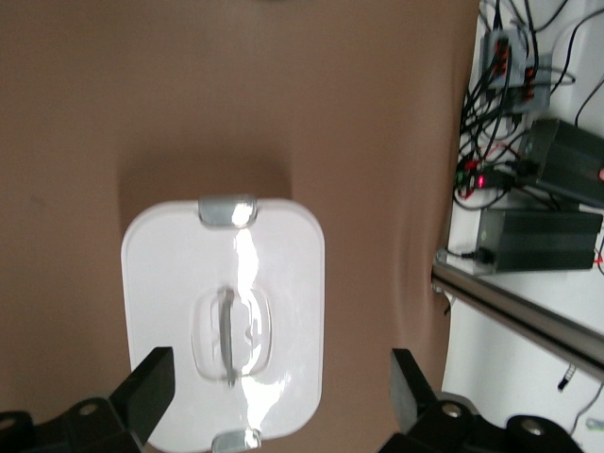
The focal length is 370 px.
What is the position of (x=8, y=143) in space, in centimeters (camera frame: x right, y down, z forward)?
(-39.0, -11.4, 47.6)

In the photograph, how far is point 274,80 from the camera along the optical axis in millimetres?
550

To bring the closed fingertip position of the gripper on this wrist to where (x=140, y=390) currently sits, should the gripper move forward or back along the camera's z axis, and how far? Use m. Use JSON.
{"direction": "back", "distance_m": 0.044}

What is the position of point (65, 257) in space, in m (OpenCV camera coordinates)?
(-0.343, 0.038, 0.519)

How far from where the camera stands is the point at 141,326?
0.421m

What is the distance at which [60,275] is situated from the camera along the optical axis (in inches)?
20.55

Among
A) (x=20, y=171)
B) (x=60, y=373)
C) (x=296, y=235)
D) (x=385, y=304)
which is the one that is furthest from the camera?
(x=385, y=304)

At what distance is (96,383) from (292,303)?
0.351 m

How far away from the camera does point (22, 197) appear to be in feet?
1.613

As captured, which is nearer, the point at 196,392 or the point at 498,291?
the point at 196,392

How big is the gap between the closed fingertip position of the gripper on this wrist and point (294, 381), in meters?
0.353

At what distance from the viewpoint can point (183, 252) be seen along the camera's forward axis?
41.5 centimetres

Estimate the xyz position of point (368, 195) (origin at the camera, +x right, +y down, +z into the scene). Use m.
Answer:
(0.109, -0.060, 0.627)

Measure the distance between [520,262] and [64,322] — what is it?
795 mm

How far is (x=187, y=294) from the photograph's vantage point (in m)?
0.428

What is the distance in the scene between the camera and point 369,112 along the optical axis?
1.967 feet

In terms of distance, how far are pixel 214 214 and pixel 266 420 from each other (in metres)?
0.285

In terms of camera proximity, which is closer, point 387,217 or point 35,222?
point 35,222

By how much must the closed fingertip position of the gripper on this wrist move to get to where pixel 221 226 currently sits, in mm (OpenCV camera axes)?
(-85, -66, 254)

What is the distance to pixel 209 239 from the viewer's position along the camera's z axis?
419mm

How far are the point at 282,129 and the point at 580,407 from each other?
0.984 metres

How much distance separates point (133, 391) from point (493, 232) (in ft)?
2.334

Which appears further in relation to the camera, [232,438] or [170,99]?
[170,99]

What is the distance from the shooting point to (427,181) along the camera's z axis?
2.142 ft

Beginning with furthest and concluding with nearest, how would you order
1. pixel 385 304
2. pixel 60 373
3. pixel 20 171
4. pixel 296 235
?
1. pixel 385 304
2. pixel 60 373
3. pixel 20 171
4. pixel 296 235

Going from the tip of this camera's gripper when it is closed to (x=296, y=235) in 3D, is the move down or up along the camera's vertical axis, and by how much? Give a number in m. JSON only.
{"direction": "up", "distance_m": 0.056}

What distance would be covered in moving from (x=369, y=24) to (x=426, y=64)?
11.8 cm
